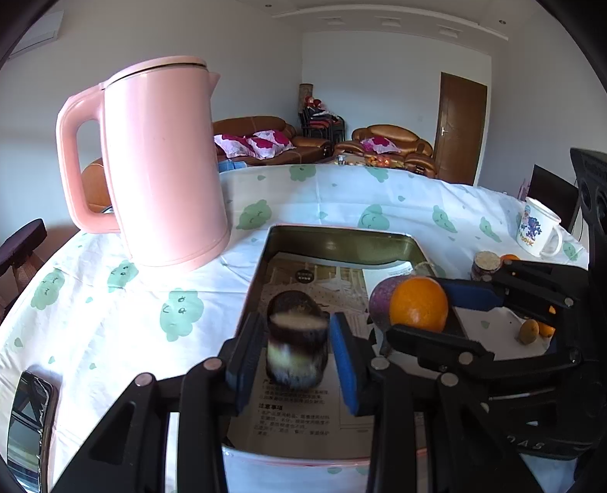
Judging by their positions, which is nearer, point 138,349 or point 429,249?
point 138,349

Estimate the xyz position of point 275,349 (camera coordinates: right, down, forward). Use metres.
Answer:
(-0.015, 0.055, 0.116)

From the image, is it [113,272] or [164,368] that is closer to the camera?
[164,368]

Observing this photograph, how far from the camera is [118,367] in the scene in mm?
127

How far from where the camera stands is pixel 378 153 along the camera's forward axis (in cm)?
301.5

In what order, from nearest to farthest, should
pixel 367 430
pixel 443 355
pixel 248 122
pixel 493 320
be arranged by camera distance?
pixel 443 355
pixel 367 430
pixel 493 320
pixel 248 122

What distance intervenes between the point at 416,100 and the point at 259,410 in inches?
176.08

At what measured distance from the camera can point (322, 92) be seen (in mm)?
3775

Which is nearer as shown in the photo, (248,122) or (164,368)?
(164,368)

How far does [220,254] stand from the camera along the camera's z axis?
0.267 meters

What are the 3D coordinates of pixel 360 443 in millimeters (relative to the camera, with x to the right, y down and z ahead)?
(36, 117, 102)

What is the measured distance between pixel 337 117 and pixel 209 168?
13.663 feet

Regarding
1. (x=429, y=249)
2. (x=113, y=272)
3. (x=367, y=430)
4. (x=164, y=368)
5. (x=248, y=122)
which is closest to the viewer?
(x=367, y=430)

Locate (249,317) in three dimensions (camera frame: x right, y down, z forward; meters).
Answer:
(-0.026, 0.034, 0.108)

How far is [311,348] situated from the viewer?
4.40 inches

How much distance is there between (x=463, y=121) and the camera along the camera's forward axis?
2.944 m

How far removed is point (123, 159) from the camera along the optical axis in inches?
6.42

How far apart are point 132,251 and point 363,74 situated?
4.540 meters

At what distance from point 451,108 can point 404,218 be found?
13.894ft

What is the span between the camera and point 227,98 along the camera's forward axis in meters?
2.529

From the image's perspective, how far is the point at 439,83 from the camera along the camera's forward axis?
2.791 meters

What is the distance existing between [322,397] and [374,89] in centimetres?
450.6

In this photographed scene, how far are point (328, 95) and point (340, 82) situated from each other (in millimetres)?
358
